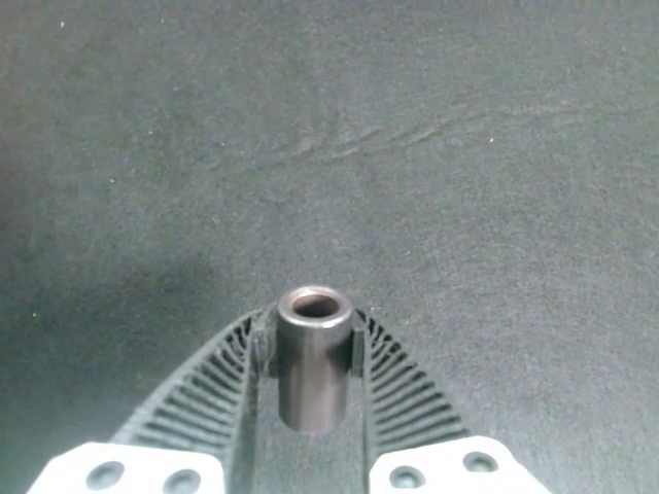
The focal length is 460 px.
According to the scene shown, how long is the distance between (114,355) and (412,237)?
13.8 centimetres

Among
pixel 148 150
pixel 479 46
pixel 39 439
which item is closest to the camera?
pixel 39 439

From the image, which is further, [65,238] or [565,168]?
[565,168]

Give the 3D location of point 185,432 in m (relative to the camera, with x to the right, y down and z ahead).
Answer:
(-0.028, 0.034, 0.085)

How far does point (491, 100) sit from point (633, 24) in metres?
0.11

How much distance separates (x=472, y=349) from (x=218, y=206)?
5.19 inches

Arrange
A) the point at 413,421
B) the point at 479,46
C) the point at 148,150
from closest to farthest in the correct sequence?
1. the point at 413,421
2. the point at 148,150
3. the point at 479,46

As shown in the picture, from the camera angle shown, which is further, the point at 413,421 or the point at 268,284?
the point at 268,284

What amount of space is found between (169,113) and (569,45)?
219 millimetres

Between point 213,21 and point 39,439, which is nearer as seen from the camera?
point 39,439

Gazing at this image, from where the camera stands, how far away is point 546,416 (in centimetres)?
20.9

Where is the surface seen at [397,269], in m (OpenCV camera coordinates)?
(0.027, 0.010, 0.215)

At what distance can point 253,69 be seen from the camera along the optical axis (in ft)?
0.75

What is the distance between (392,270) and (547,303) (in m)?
0.08

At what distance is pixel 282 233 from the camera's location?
21.1cm

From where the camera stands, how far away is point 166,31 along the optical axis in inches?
8.95

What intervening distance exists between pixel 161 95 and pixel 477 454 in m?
0.21

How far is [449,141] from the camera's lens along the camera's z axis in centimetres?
23.5

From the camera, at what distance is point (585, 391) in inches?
8.43

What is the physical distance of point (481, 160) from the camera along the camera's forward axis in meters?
0.23

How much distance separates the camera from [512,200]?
23.2 centimetres

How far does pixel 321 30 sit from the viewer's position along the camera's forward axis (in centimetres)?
24.0

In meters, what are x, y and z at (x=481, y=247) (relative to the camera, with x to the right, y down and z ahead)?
(0.068, 0.000, 0.224)
